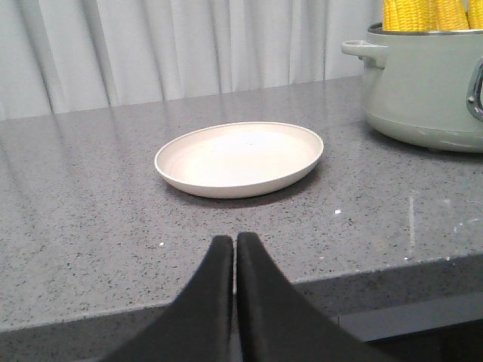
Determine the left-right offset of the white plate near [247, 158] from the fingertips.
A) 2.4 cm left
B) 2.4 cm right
B)

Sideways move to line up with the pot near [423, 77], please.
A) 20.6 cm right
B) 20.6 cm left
A)

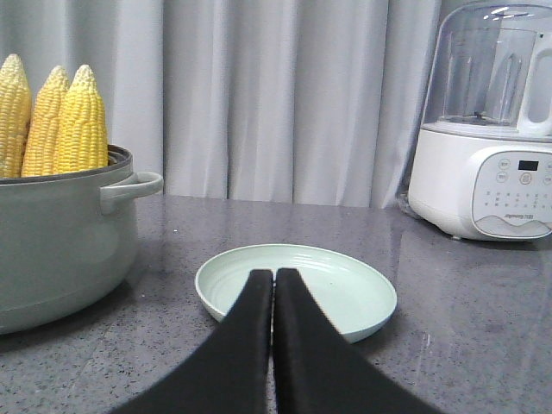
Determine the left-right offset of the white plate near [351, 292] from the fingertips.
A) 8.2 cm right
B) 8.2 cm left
A)

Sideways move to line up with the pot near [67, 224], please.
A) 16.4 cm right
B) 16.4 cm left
B)

